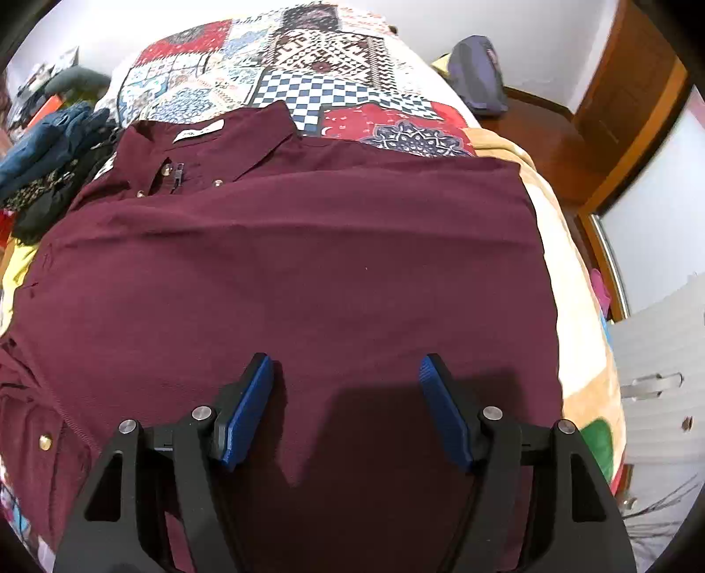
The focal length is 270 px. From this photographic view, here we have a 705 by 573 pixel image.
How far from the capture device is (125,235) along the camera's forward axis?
14.8 cm

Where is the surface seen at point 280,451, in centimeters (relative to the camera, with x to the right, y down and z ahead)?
(-2.8, 7.1, 10.5)

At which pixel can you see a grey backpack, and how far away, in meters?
(478, 82), 0.914 meters

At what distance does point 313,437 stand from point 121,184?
307mm

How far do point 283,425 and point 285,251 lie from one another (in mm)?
90

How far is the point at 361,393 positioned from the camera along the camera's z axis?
117 mm

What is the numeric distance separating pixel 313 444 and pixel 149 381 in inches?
3.59

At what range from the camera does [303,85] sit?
0.955 feet

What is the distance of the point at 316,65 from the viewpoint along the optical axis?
36.3 cm

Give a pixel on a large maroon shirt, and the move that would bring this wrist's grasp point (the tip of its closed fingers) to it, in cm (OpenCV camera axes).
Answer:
(309, 265), offset (-1.9, -5.1, 1.3)

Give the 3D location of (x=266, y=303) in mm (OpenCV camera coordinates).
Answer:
(-39, 6, 134)

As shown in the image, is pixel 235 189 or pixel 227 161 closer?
pixel 235 189

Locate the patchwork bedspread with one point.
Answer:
[309, 57]

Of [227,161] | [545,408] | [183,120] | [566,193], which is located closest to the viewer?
[545,408]

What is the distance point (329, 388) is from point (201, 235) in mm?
115

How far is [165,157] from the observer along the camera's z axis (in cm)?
21.0

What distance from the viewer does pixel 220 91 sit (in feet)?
0.905

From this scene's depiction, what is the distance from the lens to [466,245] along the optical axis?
0.488 feet

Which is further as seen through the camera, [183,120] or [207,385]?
[183,120]

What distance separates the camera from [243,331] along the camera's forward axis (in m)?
0.128
